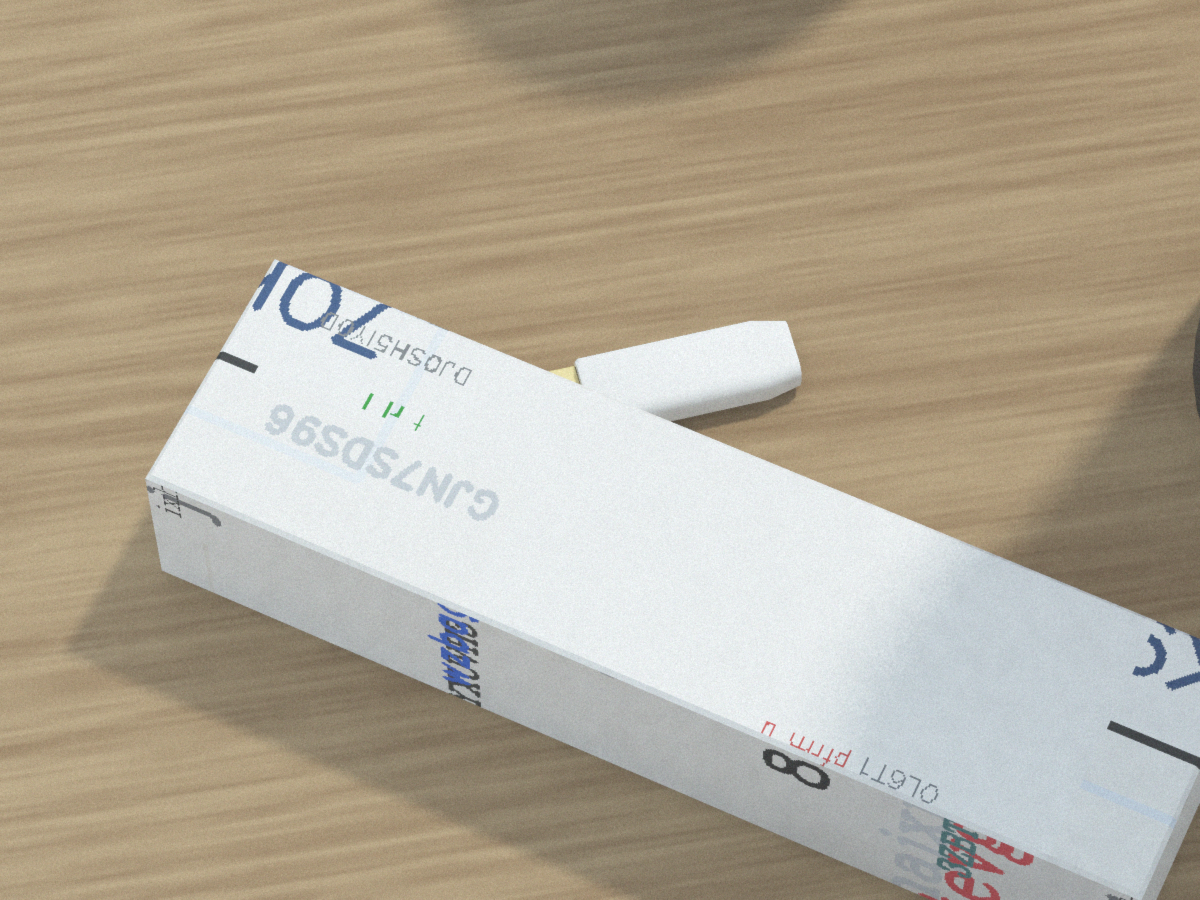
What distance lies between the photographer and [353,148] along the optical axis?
2.796ft

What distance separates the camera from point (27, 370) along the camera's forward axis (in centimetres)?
82.9

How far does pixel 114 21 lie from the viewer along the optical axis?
866mm

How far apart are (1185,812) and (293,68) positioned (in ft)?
0.74

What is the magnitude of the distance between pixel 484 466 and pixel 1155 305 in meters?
0.14

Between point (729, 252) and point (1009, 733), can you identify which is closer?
point (1009, 733)

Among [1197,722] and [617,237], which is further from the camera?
[617,237]

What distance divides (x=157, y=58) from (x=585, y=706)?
0.545 ft

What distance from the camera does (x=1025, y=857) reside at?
74.7 centimetres

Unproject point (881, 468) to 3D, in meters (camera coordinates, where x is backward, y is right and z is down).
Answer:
(-0.820, 0.050, 0.003)

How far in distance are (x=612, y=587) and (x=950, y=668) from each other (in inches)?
2.29

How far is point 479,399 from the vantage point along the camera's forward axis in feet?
2.58

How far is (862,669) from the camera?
0.76m

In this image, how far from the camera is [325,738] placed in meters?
0.79

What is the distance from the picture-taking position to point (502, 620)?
76.5 cm

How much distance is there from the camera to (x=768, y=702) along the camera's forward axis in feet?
2.49

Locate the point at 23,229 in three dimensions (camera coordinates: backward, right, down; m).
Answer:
(-0.844, -0.106, -0.041)

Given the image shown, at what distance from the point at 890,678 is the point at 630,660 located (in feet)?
0.14

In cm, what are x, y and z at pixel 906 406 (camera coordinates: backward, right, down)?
(-82.6, 5.5, -0.8)

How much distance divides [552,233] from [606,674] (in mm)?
113
